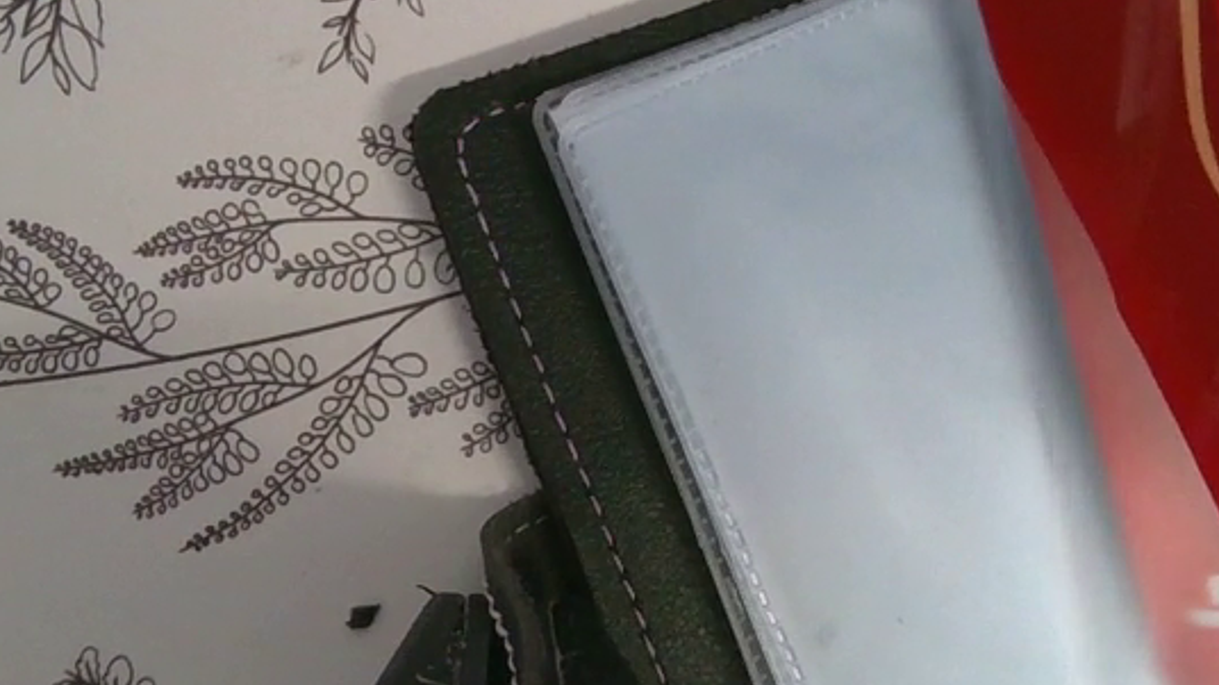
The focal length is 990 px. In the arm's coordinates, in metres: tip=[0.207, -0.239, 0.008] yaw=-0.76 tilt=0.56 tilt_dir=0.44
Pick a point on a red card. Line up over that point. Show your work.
Red card: pixel (1215, 3)
Going straight down, the gripper lands at: (512, 651)
Error right in the image ~ 0.063 m
Error up in the image ~ 0.060 m
Image right, in the arm's axes = (cos(yaw), sin(yaw)) = (cos(-0.76), sin(-0.76)) = (0.725, -0.689)
Image up, in the arm's axes = (-sin(yaw), cos(yaw)) = (0.689, 0.725)
Move = error right * image right + error up * image up = 0.063 * (0.725, -0.689) + 0.060 * (0.689, 0.725) = (0.087, 0.000) m
New position = tip + move = (0.207, -0.239) + (0.087, 0.000) = (0.294, -0.239) m
Length of the move = sqrt(0.087**2 + 0.000**2) = 0.087 m
Lined up before the move (within 0.02 m)? 0.087 >= 0.02, so no
